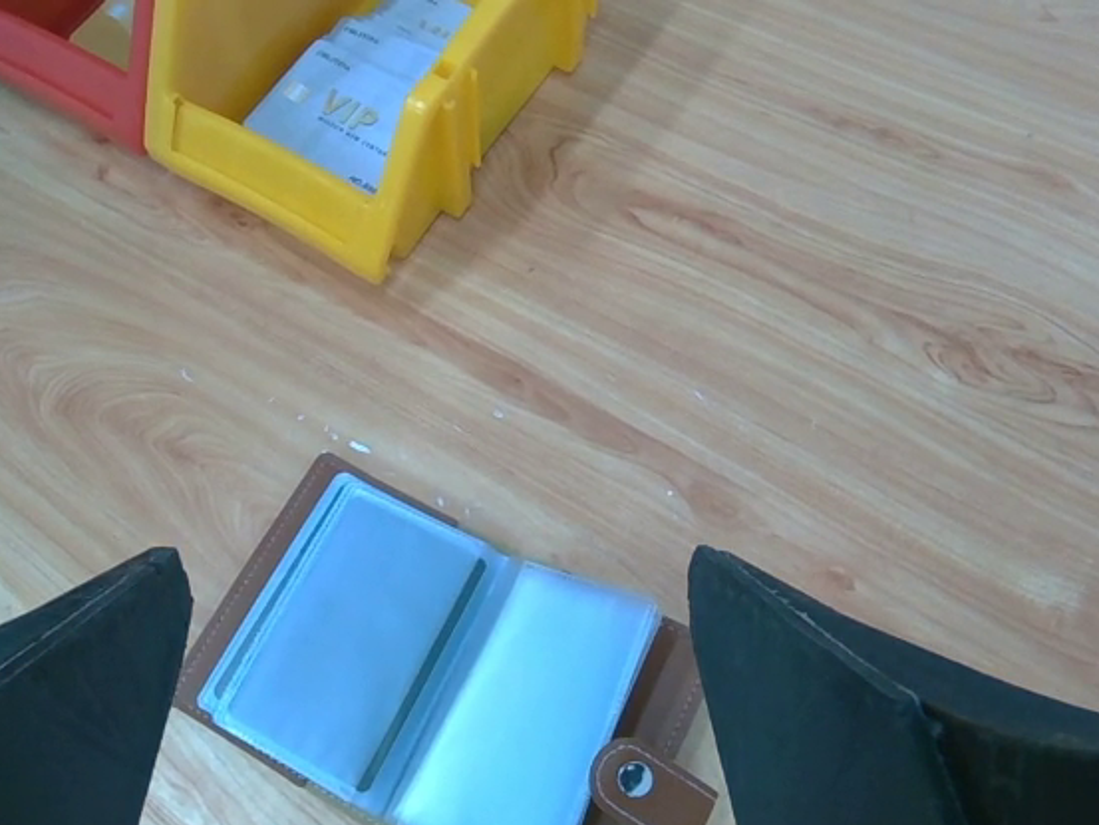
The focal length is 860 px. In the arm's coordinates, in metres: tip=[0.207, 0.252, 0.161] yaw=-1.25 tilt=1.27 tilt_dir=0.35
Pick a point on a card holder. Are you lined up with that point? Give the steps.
Card holder: at (450, 698)
Where the gripper would land if it went straight down: (467, 691)
Offset right in the picture ≈ -0.006 m
Offset up in the picture ≈ -0.002 m
Picture right, in the arm's axes = (cos(yaw), sin(yaw)) = (cos(-1.25), sin(-1.25)) = (0.315, -0.949)
Picture up, in the arm's axes = (-sin(yaw), cos(yaw)) = (0.949, 0.315)
Move = offset right × picture right + offset up × picture up = -0.006 × (0.315, -0.949) + (-0.002) × (0.949, 0.315) = (-0.004, 0.005) m
Target = tip + move = (0.207, 0.252) + (-0.004, 0.005) = (0.203, 0.257) m
Length of the move = √((-0.004)² + 0.005²) = 0.006 m
Lined up (within 0.02 m)? 0.006 < 0.02, so yes
